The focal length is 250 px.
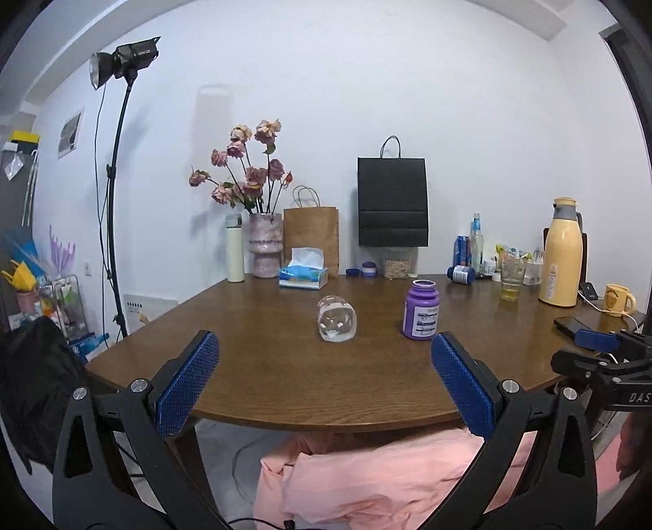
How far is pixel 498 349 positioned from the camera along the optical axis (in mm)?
330

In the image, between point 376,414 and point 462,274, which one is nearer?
point 376,414

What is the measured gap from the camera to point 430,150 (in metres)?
0.912

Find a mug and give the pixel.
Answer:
[617,299]

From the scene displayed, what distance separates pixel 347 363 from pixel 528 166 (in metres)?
1.291

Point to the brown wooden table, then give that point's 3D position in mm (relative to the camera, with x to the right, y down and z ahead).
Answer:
(285, 375), at (-51, 156, 309)

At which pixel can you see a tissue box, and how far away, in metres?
(302, 274), 0.752 metres

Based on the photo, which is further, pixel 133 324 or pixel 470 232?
pixel 133 324

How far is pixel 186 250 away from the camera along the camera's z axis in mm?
1015

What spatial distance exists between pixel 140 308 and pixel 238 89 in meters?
1.210

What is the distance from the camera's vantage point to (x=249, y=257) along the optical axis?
0.968 m

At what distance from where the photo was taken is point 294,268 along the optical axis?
77.6 cm

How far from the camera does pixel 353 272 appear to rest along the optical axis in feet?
3.173

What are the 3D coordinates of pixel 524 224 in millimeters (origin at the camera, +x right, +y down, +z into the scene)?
(979, -172, 930)

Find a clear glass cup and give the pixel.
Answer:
(336, 318)

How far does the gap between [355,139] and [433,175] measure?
354 millimetres

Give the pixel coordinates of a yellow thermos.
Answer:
(562, 255)

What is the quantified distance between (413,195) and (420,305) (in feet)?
1.787

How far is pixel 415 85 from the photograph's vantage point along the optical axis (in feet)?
2.849

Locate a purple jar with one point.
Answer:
(420, 310)

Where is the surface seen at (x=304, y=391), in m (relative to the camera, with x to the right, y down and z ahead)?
(-0.024, 0.161, 0.277)

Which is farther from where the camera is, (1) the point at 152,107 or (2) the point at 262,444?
(1) the point at 152,107

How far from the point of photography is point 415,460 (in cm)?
18.2
